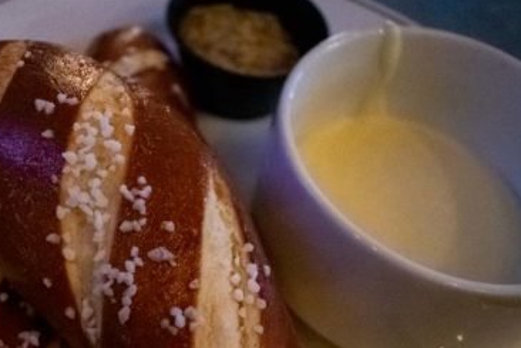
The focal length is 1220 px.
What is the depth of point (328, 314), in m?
0.362
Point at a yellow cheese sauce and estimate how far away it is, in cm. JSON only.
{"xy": [420, 191], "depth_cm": 38.8}
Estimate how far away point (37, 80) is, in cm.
35.3
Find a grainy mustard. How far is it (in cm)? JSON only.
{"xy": [239, 39], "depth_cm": 44.3}
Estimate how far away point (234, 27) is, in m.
0.446
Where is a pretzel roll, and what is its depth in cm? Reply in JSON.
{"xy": [131, 256], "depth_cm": 32.8}
